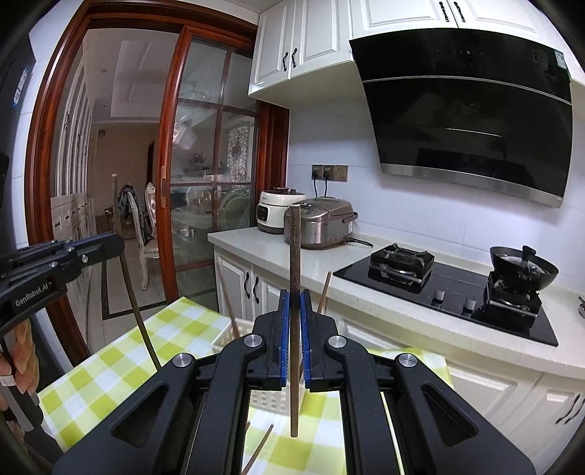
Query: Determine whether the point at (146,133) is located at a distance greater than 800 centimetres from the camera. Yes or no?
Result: No
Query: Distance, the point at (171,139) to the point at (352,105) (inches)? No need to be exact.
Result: Approx. 40 inches
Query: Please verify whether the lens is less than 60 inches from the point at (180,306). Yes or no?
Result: Yes
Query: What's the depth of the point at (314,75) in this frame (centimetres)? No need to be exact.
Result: Approx. 86 centimetres
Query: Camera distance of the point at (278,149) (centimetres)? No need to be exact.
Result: Approx. 149 centimetres
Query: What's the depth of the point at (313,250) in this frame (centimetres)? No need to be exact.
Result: Approx. 100 centimetres
